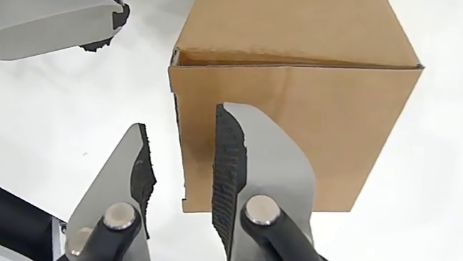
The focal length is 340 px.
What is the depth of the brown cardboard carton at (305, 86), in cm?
11.1
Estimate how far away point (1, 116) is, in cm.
26.6
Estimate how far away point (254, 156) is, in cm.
9.2
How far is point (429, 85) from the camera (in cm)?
19.8
